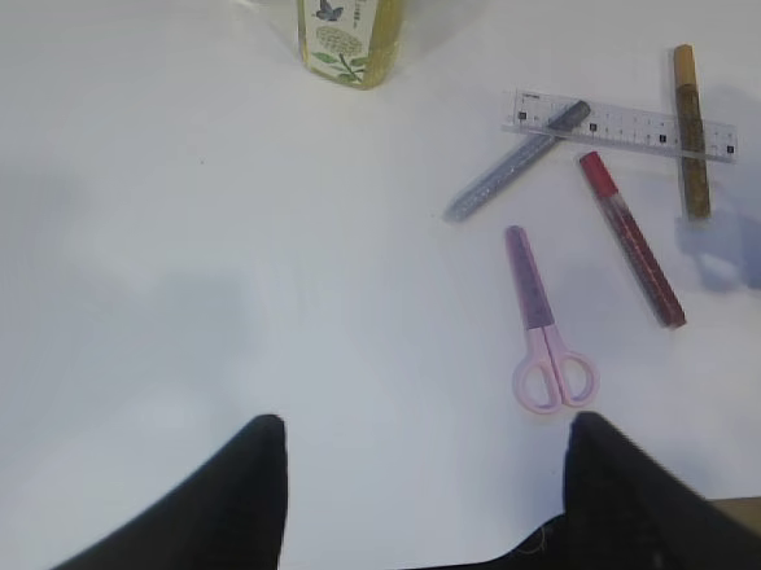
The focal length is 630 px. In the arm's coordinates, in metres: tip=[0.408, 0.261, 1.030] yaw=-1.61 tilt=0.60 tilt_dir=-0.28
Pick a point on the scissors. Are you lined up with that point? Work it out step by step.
Scissors: at (549, 355)
Where the gripper would land, going straight down: (346, 435)
Error right in the image: about 0.126 m
Error up in the image: about 0.051 m
Image right, in the arm's axes = (cos(yaw), sin(yaw)) = (cos(-1.61), sin(-1.61)) = (-0.039, -0.999)
Image up, in the arm's axes = (-sin(yaw), cos(yaw)) = (0.999, -0.039)
Move = error right * image right + error up * image up = 0.126 * (-0.039, -0.999) + 0.051 * (0.999, -0.039) = (0.046, -0.128) m
Target = tip + move = (0.408, 0.261) + (0.046, -0.128) = (0.454, 0.133) m
Distance to move = sqrt(0.046^2 + (-0.128)^2) = 0.136 m
Lined up (within 0.02 m)? 0.136 >= 0.02, so no
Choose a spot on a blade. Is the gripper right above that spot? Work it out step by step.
Blade: at (534, 303)
Where the gripper would land, going straight down: (346, 435)
Error right in the image: about 0.117 m
Error up in the image: about 0.084 m
Image right, in the arm's axes = (cos(yaw), sin(yaw)) = (cos(-1.61), sin(-1.61)) = (-0.039, -0.999)
Image up, in the arm's axes = (-sin(yaw), cos(yaw)) = (0.999, -0.039)
Move = error right * image right + error up * image up = 0.117 * (-0.039, -0.999) + 0.084 * (0.999, -0.039) = (0.079, -0.120) m
Target = tip + move = (0.408, 0.261) + (0.079, -0.120) = (0.487, 0.141) m
Distance to move = sqrt(0.079^2 + (-0.120)^2) = 0.144 m
Lined up (within 0.02 m)? 0.144 >= 0.02, so no
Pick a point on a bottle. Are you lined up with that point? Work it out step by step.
Bottle: at (350, 38)
Where the gripper would land, going straight down: (346, 435)
Error right in the image: about -0.009 m
Error up in the image: about 0.226 m
Image right, in the arm's axes = (cos(yaw), sin(yaw)) = (cos(-1.61), sin(-1.61)) = (-0.039, -0.999)
Image up, in the arm's axes = (-sin(yaw), cos(yaw)) = (0.999, -0.039)
Move = error right * image right + error up * image up = -0.009 * (-0.039, -0.999) + 0.226 * (0.999, -0.039) = (0.226, 0.000) m
Target = tip + move = (0.408, 0.261) + (0.226, 0.000) = (0.634, 0.261) m
Distance to move = sqrt(0.226^2 + 0.000^2) = 0.226 m
Lined up (within 0.02 m)? 0.226 >= 0.02, so no
